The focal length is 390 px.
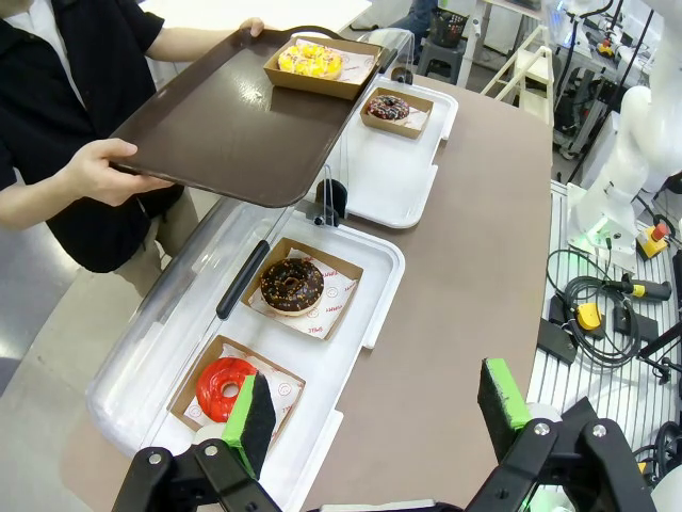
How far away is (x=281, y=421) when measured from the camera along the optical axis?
463mm

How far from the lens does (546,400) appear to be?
642 mm

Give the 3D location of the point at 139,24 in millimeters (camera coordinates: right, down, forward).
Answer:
(-369, -437, 550)

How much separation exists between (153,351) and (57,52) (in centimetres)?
46.9

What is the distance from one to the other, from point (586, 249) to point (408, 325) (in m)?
0.60

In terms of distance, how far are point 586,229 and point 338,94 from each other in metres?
0.73

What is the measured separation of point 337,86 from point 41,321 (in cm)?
178.4

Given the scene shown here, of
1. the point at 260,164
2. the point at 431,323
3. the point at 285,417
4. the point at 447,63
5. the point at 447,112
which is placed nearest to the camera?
the point at 260,164

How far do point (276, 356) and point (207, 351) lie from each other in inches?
3.84

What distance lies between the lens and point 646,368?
66.6cm

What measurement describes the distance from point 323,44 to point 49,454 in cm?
172.0

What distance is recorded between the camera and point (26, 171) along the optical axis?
43.3 centimetres

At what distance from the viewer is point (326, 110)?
486 millimetres

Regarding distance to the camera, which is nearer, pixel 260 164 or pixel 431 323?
pixel 260 164

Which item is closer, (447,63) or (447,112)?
(447,112)

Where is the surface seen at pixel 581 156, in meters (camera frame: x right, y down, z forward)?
(1.564, -0.672, 2.085)

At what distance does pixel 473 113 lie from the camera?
0.88m

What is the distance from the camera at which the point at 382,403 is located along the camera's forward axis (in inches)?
19.83

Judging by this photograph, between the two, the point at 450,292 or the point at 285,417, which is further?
the point at 450,292

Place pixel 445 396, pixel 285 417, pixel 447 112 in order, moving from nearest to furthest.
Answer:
pixel 285 417 → pixel 445 396 → pixel 447 112

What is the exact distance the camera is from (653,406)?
615 mm

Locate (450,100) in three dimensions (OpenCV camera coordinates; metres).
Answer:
(0.272, -0.389, 0.860)

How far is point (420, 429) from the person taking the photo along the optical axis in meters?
0.48
